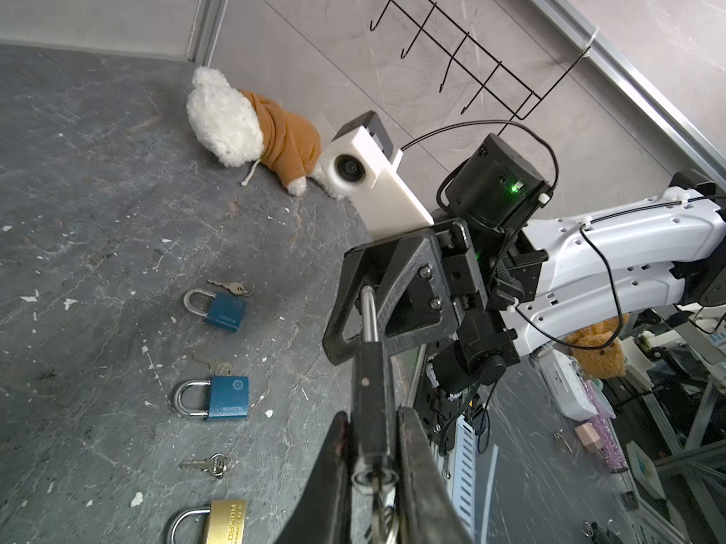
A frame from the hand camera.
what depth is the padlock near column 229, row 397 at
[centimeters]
It's 30.0 cm away.
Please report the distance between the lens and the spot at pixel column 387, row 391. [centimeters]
9.0 cm or so.
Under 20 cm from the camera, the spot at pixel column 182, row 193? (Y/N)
N
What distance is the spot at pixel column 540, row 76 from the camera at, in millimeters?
I'd say 514 mm.
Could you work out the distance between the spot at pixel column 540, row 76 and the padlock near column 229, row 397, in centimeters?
65.7 cm
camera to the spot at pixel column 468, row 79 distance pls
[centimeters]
Maybe 55.5 cm.
